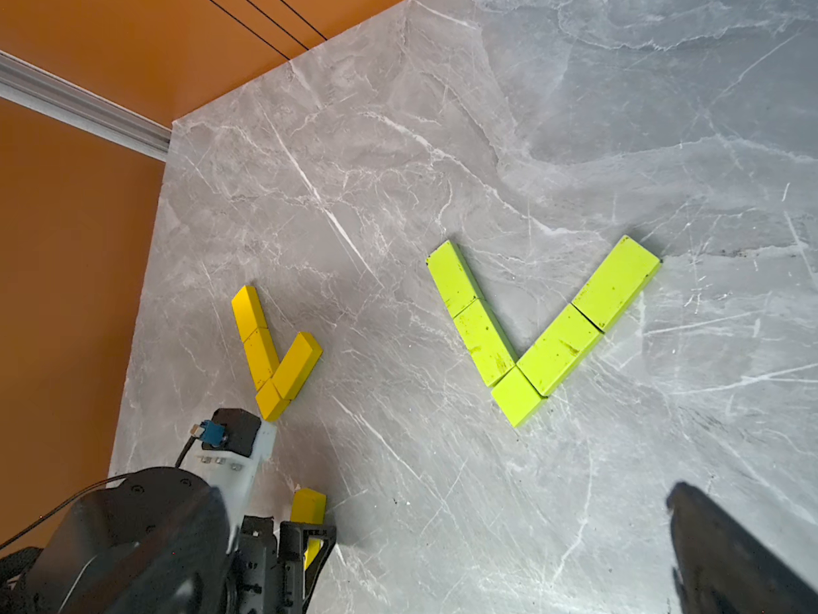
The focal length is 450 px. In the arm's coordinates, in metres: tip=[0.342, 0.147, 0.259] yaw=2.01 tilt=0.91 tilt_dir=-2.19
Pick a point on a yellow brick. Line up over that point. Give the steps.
Yellow brick: at (292, 373)
Where the gripper would land: (648, 441)
Offset right in the picture ≈ -0.343 m
Offset up in the picture ≈ 0.049 m
Picture right, in the arm's axes = (cos(yaw), sin(yaw)) = (cos(2.01), sin(2.01)) = (-0.425, 0.905)
Picture up, in the arm's axes = (-sin(yaw), cos(yaw)) = (-0.905, -0.425)
Move = offset right × picture right + offset up × picture up = -0.343 × (-0.425, 0.905) + 0.049 × (-0.905, -0.425) = (0.101, -0.331) m
New position = tip + move = (0.342, 0.147) + (0.101, -0.331) = (0.443, -0.184) m
Length of the move = √(0.101² + (-0.331)²) = 0.346 m
Lined up already (within 0.02 m)? 0.346 ≥ 0.02, so no
